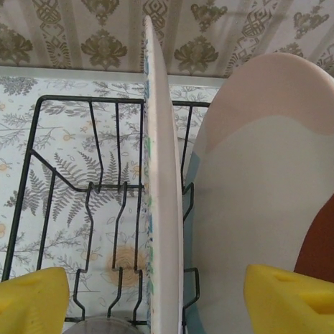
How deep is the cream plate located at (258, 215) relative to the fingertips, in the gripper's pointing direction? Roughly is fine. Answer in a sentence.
Moving straight along its axis, the tool tip reaches the level of the cream plate located at (258, 215) after 0.08 metres.

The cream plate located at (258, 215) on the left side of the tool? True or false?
False

